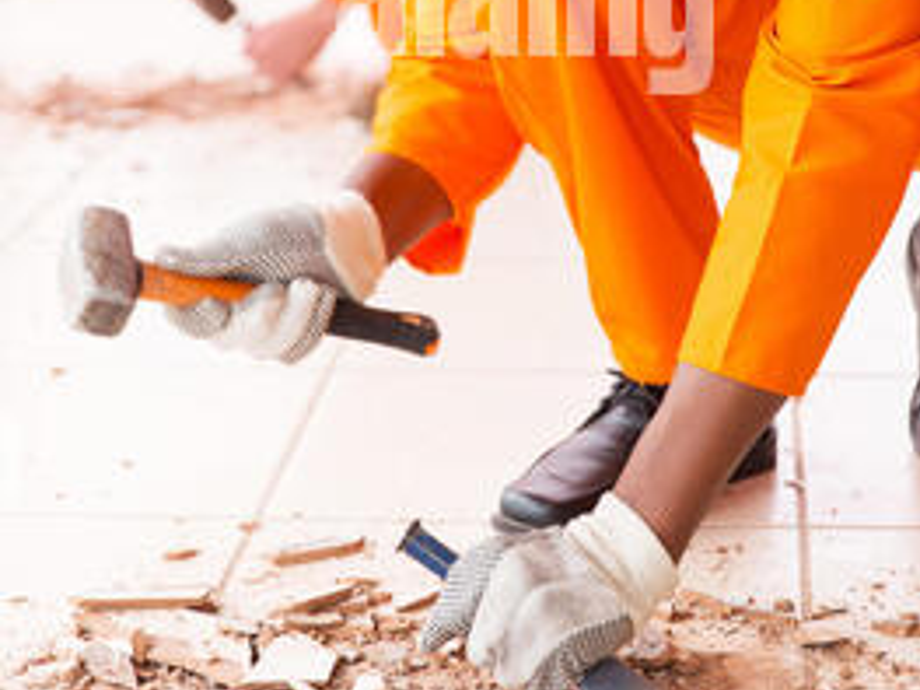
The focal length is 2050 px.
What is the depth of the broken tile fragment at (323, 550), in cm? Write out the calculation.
Edges: (269, 561), (365, 546)
Physical size: about 9.8 cm
Size in pixels = sqrt((365 - 269)^2 + (561 - 546)^2) = 97 px
Depth = focal length * physical size / size in pixels = 2050 * 9.8 / 97 = 207.1 cm
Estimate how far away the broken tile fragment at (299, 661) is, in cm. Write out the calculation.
Edges: (258, 657), (338, 664)
Physical size: about 7.2 cm
Size in pixels = sqrt((338 - 258)^2 + (664 - 657)^2) = 80 px
Depth = focal length * physical size / size in pixels = 2050 * 7.2 / 80 = 184.5 cm
